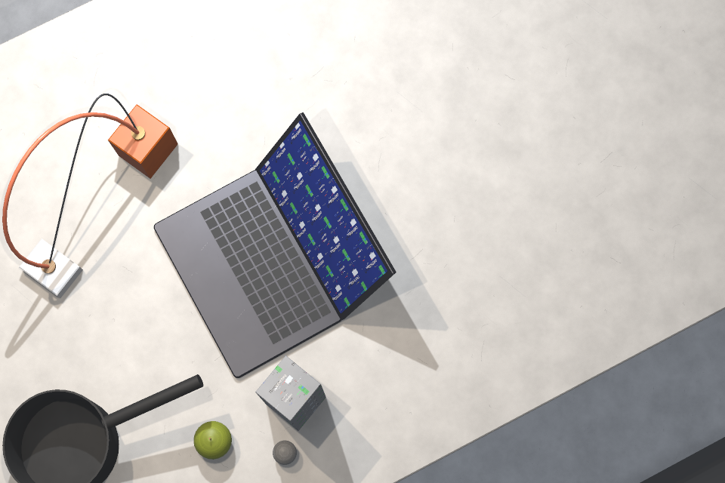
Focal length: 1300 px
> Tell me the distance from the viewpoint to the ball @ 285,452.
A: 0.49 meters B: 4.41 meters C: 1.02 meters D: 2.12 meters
D: 2.12 meters
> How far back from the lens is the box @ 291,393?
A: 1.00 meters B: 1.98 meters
B: 1.98 meters
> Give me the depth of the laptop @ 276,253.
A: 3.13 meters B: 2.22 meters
B: 2.22 meters
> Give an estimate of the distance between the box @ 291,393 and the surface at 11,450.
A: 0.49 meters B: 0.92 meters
A: 0.49 meters
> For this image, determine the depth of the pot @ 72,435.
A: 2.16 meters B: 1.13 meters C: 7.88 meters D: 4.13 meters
A: 2.16 meters
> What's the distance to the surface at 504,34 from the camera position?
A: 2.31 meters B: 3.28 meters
A: 2.31 meters
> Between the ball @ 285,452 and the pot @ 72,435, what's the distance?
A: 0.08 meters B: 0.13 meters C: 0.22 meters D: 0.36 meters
D: 0.36 meters
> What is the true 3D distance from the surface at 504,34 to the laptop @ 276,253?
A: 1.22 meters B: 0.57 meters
B: 0.57 meters
